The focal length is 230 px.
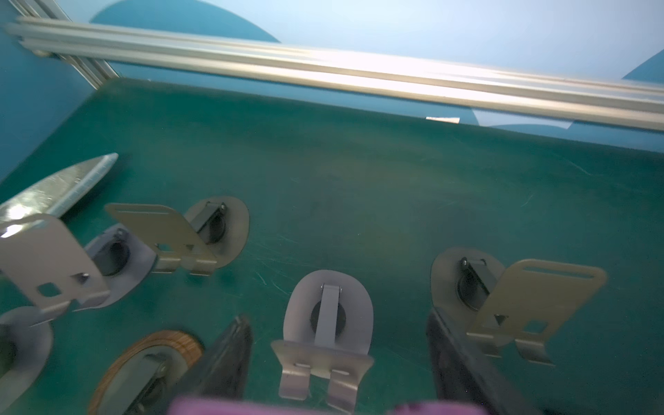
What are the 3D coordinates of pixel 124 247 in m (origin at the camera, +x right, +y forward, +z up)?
(-0.228, 0.253, -0.059)

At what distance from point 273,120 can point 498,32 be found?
296mm

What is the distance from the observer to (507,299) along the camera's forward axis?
159 millimetres

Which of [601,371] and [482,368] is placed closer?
[482,368]

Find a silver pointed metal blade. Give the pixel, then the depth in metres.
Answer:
[61, 187], 0.272 metres

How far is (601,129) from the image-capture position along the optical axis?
307mm

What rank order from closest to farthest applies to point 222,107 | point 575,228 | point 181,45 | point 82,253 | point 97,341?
point 82,253, point 97,341, point 575,228, point 181,45, point 222,107

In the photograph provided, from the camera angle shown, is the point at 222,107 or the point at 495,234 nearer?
the point at 495,234

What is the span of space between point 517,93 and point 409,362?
0.29 m

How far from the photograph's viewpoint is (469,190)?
28.6 centimetres

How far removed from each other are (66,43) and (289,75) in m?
0.34

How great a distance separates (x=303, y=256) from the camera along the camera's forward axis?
25.1 cm

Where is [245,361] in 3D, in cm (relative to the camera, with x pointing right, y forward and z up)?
(-3.5, 9.0, -6.2)

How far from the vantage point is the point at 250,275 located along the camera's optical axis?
242 mm

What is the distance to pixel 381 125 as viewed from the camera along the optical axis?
34.4 centimetres

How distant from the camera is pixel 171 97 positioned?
385mm

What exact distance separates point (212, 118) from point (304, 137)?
0.490 ft

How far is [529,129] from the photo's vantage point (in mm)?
326
